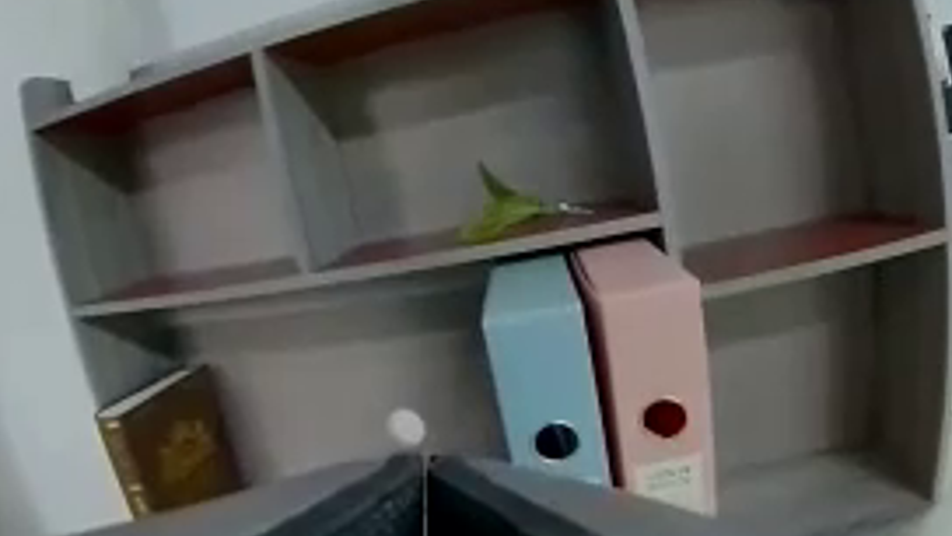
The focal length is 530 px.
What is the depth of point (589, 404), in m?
0.299
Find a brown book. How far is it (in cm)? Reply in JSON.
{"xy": [166, 446], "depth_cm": 55.4}
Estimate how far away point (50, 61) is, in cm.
66.3
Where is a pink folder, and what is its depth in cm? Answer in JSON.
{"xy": [642, 303], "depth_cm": 28.8}
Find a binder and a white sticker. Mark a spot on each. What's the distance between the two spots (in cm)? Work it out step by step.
Binder: pixel (533, 313), depth ≈ 30.1 cm
White sticker: pixel (673, 481), depth ≈ 29.5 cm
Difference in the image plane ≈ 14.5 cm
Depth difference = 30.1 - 29.5 = 0.6 cm
Total distance = √(difference in the image plane² + depth difference²) = √(14.5² + 0.6²) = 14.5 cm
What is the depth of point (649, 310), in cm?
28.7
